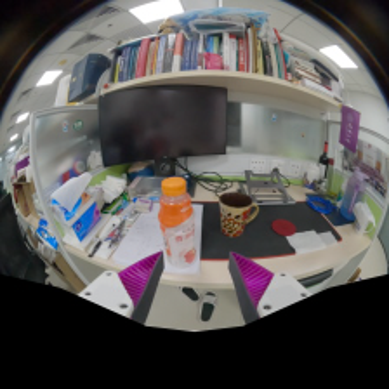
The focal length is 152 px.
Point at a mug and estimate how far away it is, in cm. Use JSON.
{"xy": [238, 212], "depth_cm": 35.2}
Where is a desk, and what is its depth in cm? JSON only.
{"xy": [296, 261], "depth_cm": 28.7}
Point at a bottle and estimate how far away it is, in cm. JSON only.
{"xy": [177, 226], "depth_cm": 24.4}
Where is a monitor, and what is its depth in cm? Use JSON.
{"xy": [164, 125], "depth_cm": 56.8}
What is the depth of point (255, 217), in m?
0.473
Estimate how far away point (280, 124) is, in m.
0.637
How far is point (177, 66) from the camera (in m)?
0.420
